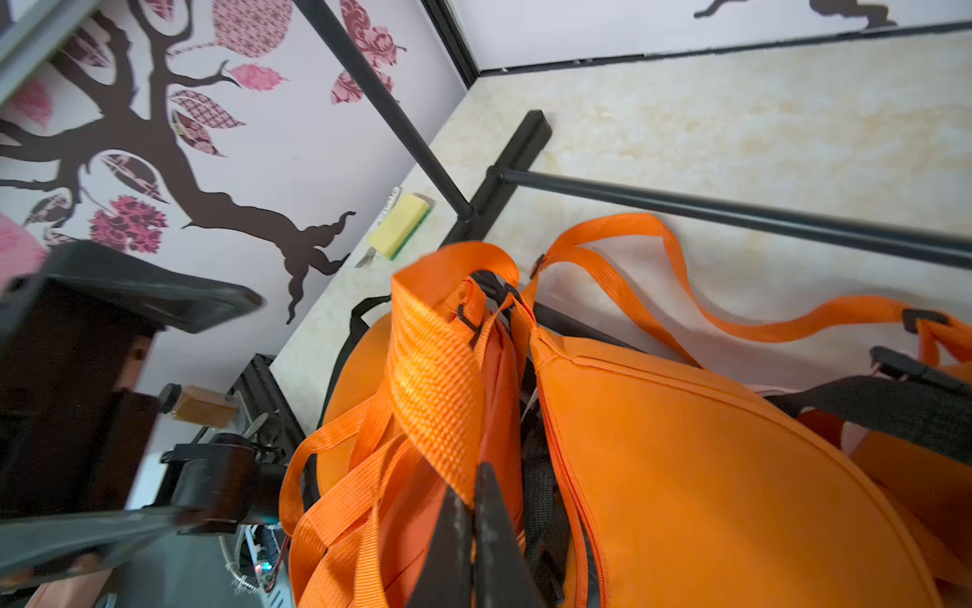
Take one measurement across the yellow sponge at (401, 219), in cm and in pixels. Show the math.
Real size: about 11.6 cm
Edge pixels: (377, 251), (419, 197)
Size in pixels = sqrt((419 - 377)^2 + (251 - 197)^2) = 68 px
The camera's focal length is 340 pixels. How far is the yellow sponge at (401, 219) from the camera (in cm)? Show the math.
Distance from the camera = focal length * real size / size in pixels = 340 * 11.6 / 68 = 58.0 cm
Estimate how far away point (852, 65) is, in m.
0.352
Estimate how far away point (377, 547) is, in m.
0.223
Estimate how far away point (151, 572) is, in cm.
52.6
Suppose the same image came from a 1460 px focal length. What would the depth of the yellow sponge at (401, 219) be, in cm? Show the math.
Distance from the camera = focal length * real size / size in pixels = 1460 * 11.6 / 68 = 249.1 cm
